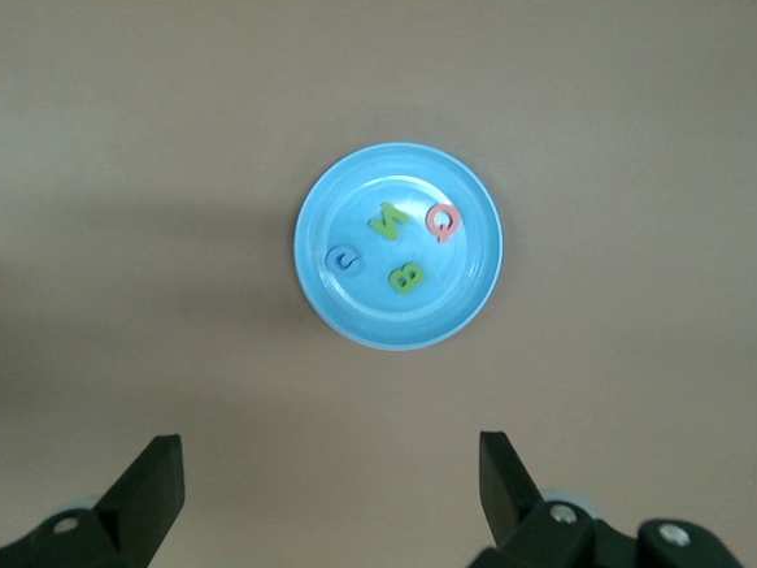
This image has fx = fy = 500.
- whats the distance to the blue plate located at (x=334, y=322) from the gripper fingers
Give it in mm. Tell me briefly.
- About 332 millimeters.
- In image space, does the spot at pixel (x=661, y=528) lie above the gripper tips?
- No.
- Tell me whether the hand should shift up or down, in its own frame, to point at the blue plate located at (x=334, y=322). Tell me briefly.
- The gripper should go down.
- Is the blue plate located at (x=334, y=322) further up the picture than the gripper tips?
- Yes.
